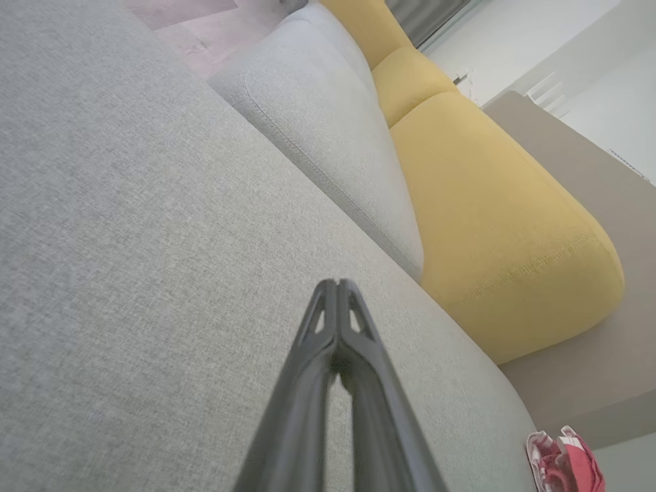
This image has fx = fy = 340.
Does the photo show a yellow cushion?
Yes
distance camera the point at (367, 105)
112.7 cm
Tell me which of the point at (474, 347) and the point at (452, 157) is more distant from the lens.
The point at (452, 157)
